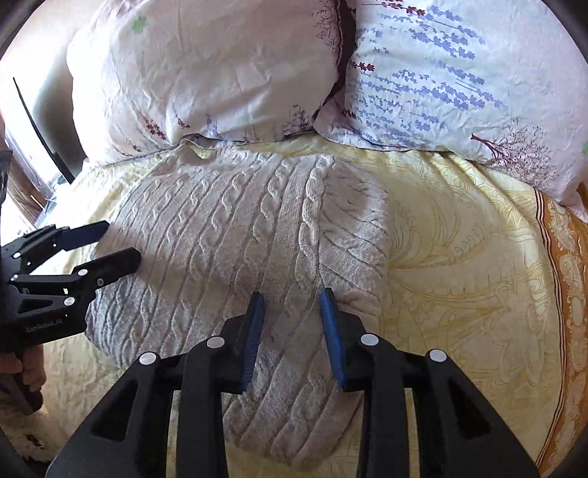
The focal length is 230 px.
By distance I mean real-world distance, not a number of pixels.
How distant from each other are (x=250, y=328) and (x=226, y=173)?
0.13 m

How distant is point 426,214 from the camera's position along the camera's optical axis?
183 mm

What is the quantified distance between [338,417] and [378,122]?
10.27 inches

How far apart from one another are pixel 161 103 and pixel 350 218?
25.4 centimetres

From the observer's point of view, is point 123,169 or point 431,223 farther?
point 123,169

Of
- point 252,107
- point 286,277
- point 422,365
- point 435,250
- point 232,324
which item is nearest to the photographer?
point 422,365

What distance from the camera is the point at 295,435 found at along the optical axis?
7.8cm

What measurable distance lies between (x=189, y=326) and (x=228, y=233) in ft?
0.20

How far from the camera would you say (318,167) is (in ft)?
0.53

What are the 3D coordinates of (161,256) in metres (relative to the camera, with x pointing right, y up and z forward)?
(-0.087, -0.012, 0.133)

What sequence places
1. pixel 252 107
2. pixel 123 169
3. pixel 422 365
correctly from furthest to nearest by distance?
pixel 123 169, pixel 252 107, pixel 422 365

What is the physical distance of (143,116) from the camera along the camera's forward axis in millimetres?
223

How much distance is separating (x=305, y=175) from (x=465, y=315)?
6.26 inches

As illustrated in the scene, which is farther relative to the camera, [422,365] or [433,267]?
[433,267]

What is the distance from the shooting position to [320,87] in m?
0.21

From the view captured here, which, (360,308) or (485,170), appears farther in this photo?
(485,170)

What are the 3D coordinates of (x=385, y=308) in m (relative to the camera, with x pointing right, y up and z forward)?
(0.063, -0.048, 0.145)

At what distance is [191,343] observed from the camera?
0.11 m

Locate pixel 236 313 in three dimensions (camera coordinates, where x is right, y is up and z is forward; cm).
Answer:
(-3.0, -3.9, 11.4)

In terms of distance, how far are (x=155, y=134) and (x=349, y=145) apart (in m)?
0.26

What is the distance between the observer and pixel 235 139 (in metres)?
0.27

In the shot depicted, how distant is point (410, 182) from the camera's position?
20.6 cm

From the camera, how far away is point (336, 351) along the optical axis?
0.07m
